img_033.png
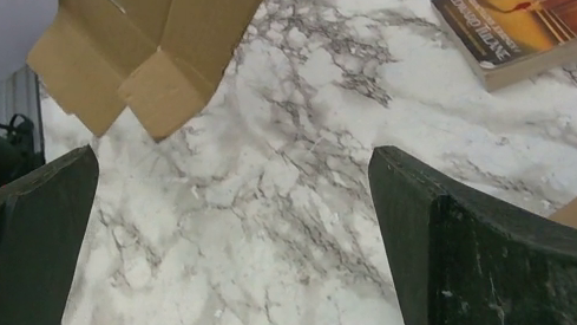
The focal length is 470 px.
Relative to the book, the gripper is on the left.
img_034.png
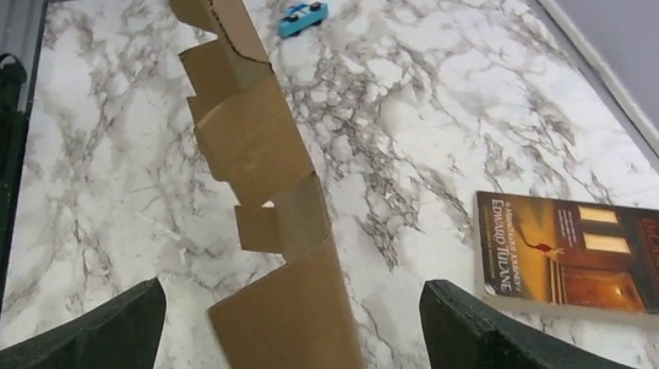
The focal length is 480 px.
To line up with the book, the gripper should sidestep right.
